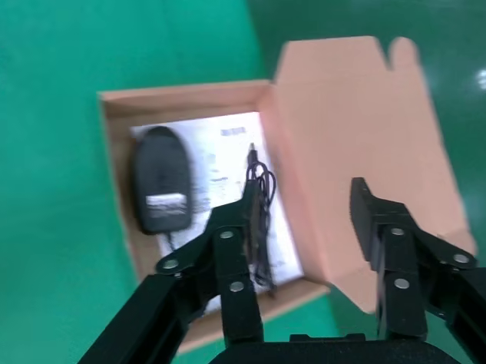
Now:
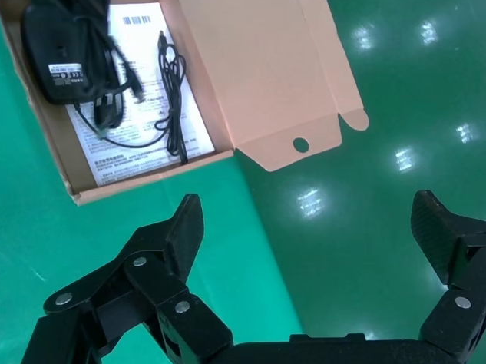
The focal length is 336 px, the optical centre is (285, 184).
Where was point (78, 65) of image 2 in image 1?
[176, 196]
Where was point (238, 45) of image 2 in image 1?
[339, 164]
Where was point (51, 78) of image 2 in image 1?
[148, 210]
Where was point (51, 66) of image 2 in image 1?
[148, 197]
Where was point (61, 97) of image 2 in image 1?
[156, 229]
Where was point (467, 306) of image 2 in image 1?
on the gripper
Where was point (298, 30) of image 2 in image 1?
[400, 142]
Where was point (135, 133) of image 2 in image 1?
hidden
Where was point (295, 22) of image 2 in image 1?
[398, 134]
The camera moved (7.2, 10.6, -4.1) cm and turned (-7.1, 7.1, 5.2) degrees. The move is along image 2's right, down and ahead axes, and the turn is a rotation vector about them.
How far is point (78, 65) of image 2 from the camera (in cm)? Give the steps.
In image 1: (176, 196)
Lens distortion: small
With the camera's turn undone = (176, 196) rotated by (7.1, -7.1, -5.2) degrees = (127, 166)
Shift in y = 166 - 65 = 101 px
Pixels from centre = 166 - 184 = -18 px
Depth = (focal length × move down - pixels from centre × move ahead) / shift = (336 × 10.6 - (-18) × (-4.1)) / 101 = (3561.6 - 73.8) / 101 = 3487.8 / 101 = 34.5 cm
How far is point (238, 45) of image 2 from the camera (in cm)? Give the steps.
In image 1: (339, 164)
Lens distortion: small
With the camera's turn undone = (339, 164) rotated by (7.1, -7.1, -5.2) degrees = (293, 119)
Shift in y = 119 - 45 = 74 px
Pixels from centre = 119 - 184 = -65 px
Depth = (focal length × move down - pixels from centre × move ahead) / shift = (336 × 10.6 - (-65) × (-4.1)) / 74 = (3561.6 - 266.5) / 74 = 3295.1 / 74 = 44.5 cm
